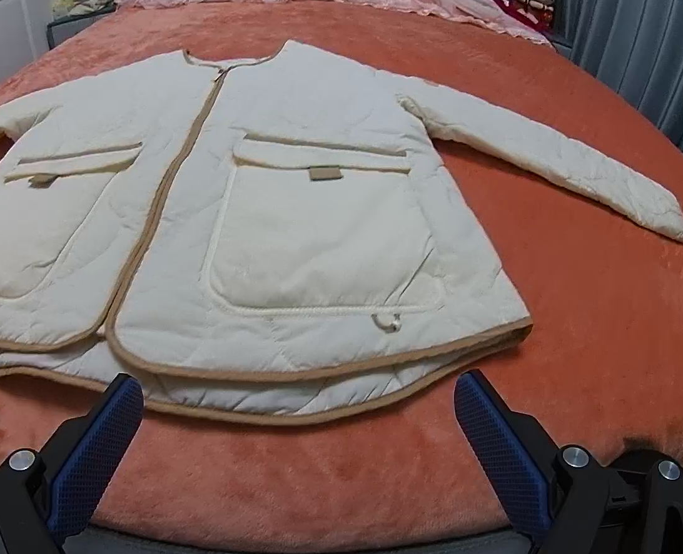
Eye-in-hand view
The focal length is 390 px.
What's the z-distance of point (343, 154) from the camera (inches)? Estimated at 13.6 inches.
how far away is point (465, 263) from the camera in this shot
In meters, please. The depth is 0.267 meters.
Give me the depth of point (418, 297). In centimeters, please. Around 24.7 centimeters.
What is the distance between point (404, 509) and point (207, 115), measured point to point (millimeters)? My estimate is 429 millimeters.
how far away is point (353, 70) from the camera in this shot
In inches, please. About 19.7 inches from the camera.
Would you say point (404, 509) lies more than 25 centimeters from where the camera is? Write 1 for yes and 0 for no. 0
